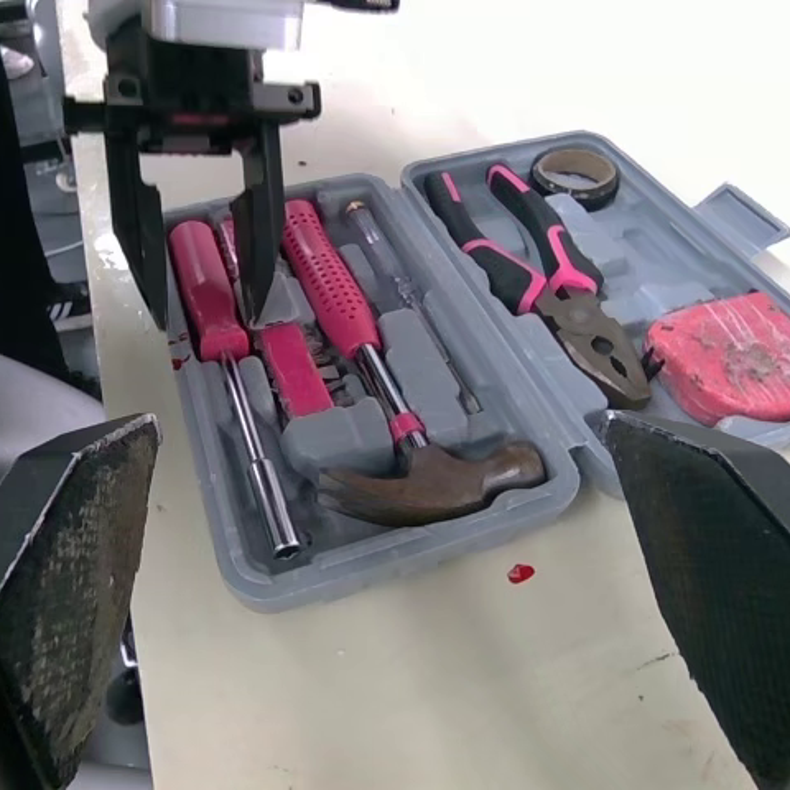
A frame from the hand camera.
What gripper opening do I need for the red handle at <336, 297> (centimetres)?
approx. 2.0 cm
